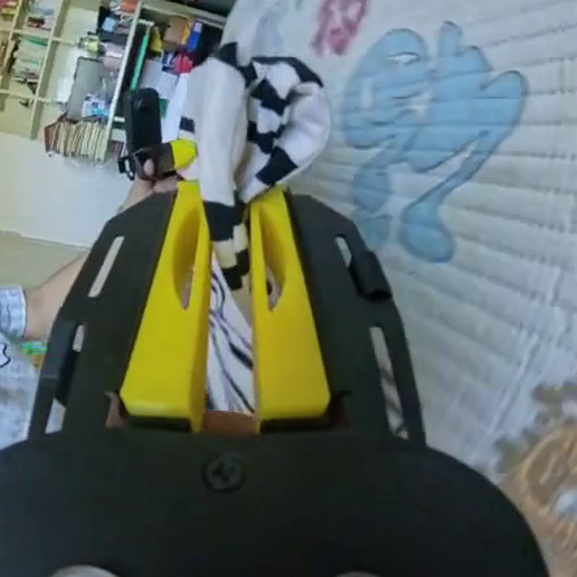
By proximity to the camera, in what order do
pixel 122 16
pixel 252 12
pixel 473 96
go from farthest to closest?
pixel 122 16 > pixel 252 12 > pixel 473 96

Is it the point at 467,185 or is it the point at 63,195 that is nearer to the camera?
the point at 467,185

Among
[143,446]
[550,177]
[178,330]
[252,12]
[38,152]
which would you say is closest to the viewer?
[143,446]

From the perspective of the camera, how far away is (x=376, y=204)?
0.225 metres

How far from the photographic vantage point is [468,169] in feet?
0.530

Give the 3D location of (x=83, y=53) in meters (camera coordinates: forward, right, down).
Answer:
(2.111, -1.585, -1.771)

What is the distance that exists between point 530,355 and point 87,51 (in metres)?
3.134

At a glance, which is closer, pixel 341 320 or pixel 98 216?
pixel 341 320

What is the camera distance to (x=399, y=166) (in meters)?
0.207

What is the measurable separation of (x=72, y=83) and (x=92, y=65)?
256 mm

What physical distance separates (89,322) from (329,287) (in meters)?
0.054

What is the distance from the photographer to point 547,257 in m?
0.127

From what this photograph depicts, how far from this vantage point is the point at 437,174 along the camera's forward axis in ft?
0.591

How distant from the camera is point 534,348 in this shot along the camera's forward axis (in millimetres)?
130

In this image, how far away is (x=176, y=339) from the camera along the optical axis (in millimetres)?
72

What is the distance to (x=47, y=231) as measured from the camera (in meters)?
2.750

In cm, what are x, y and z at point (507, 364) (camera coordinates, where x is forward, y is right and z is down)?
(14.0, 9.0, 3.5)

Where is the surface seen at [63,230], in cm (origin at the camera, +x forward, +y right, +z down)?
(278.3, -197.8, -42.7)

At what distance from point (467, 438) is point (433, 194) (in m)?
0.119

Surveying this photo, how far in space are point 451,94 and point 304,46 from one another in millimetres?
248

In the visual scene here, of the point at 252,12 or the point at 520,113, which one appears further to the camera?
the point at 252,12

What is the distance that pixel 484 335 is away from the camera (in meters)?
0.152

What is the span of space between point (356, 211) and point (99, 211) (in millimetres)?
3087
